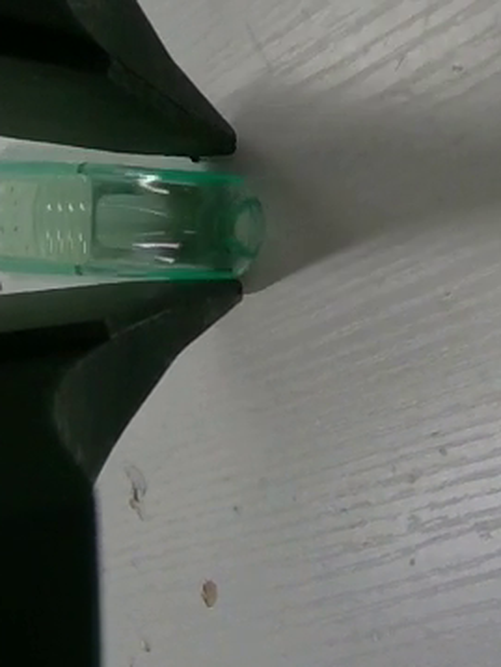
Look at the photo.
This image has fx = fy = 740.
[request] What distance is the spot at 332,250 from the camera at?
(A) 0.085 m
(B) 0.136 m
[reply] B
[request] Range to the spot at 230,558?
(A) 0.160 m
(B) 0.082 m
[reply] A
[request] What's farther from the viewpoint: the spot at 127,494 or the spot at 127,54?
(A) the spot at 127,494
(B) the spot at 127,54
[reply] A
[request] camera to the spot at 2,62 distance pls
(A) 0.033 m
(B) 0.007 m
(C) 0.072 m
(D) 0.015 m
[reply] C
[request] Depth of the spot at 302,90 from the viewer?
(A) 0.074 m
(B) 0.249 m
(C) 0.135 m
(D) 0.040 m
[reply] C
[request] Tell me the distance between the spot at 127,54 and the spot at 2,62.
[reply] 0.018 m.
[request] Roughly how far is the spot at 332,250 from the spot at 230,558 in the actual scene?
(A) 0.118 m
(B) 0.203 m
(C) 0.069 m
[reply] C
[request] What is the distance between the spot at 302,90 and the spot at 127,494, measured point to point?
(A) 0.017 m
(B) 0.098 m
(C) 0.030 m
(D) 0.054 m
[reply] B
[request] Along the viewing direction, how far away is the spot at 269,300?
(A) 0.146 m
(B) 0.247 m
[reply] A
